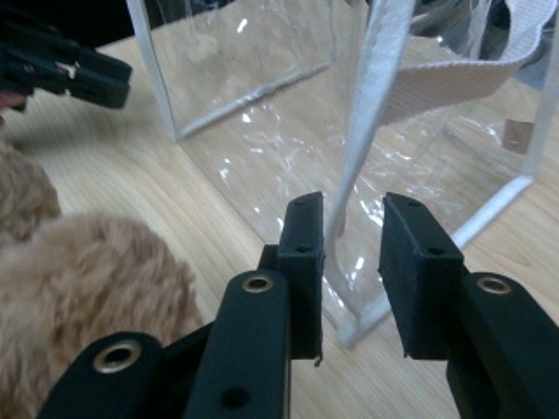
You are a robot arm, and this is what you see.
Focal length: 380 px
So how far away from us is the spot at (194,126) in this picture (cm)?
approximately 37.7 centimetres
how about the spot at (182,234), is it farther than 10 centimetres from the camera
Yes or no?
yes
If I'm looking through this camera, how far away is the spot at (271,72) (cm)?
approximately 42.4 centimetres
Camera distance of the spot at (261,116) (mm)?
approximately 376 millimetres
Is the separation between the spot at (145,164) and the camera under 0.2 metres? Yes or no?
no
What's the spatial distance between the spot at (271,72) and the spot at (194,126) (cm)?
approximately 11.3 centimetres
